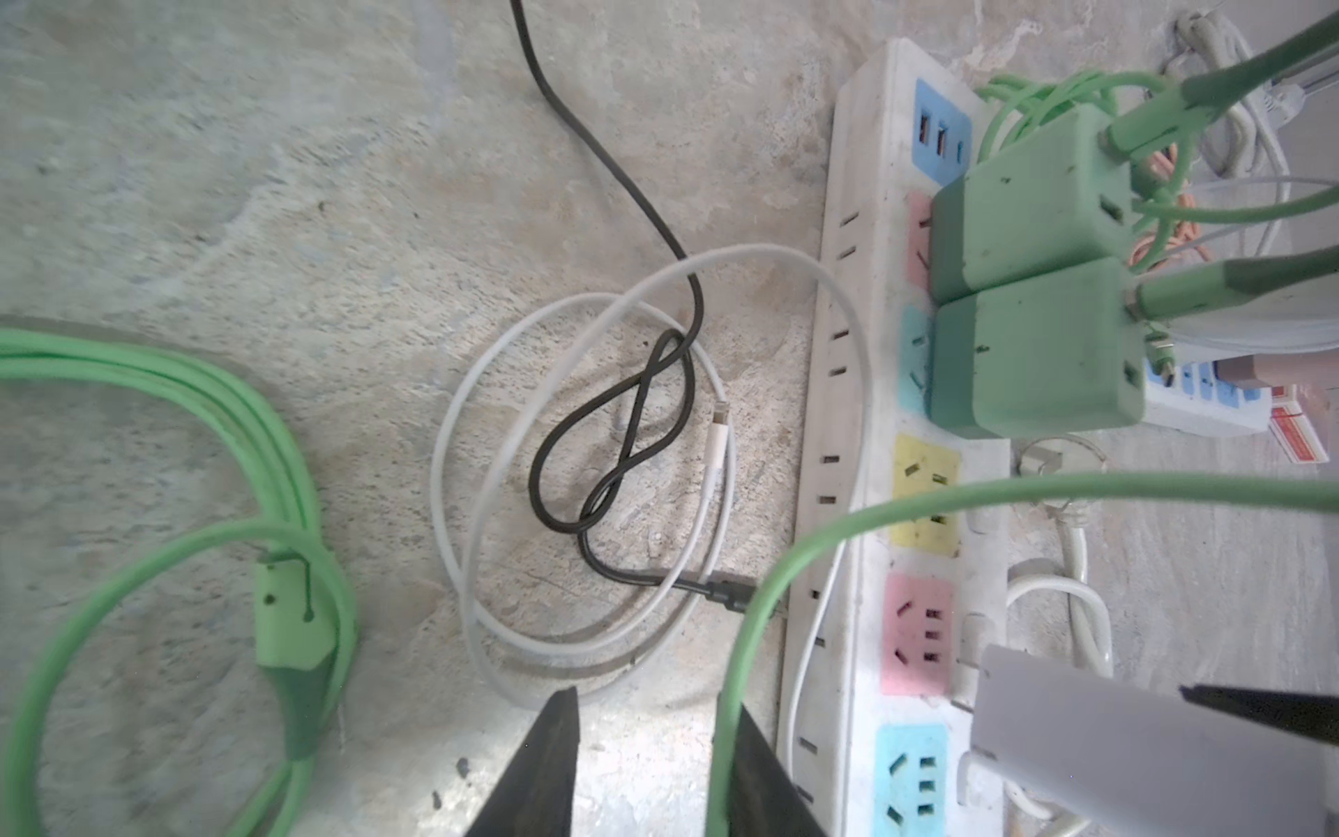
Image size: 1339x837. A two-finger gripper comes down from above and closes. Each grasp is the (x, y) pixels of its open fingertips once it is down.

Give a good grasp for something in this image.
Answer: [[440, 462], [538, 499]]

